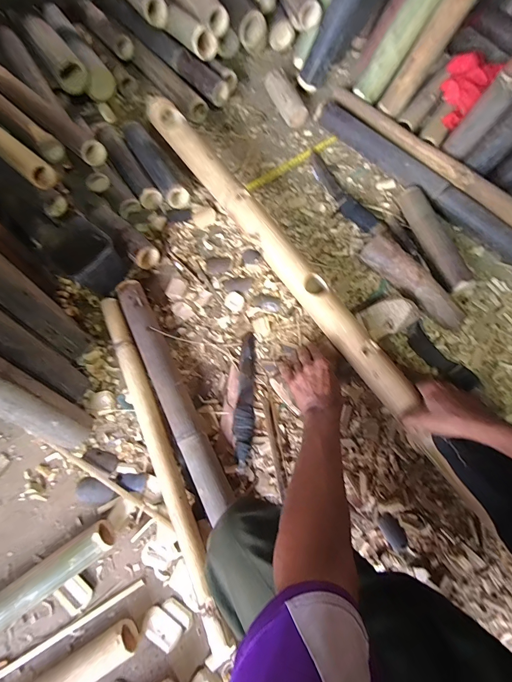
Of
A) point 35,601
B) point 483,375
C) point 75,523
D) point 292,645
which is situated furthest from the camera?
point 483,375

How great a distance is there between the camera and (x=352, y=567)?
31.7 centimetres

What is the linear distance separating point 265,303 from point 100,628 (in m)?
0.667

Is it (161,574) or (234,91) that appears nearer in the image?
(161,574)

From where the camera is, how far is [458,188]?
0.742 metres

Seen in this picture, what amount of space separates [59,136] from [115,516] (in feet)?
2.514

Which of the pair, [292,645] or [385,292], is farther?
[385,292]

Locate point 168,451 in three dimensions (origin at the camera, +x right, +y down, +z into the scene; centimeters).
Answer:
(-16.4, 20.8, 61.2)

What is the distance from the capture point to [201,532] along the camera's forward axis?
1.889ft

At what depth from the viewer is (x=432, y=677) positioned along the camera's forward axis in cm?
33.6

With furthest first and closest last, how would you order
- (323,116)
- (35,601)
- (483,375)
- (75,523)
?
(323,116)
(483,375)
(75,523)
(35,601)

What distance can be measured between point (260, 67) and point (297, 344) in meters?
0.839

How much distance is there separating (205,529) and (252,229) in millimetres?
583

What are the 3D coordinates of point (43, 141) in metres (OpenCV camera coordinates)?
(-0.436, -0.408, 0.669)

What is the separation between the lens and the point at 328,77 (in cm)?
90.5

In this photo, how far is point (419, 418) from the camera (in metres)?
0.529

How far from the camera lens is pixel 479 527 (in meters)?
0.589

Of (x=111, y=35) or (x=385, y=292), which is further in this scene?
(x=111, y=35)

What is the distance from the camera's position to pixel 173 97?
2.846 ft

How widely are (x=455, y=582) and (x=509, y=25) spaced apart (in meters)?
1.355

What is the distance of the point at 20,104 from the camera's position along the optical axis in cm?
69.3

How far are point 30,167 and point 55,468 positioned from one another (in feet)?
1.826

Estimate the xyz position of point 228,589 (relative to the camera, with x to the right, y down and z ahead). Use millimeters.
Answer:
(-34, 307, 403)
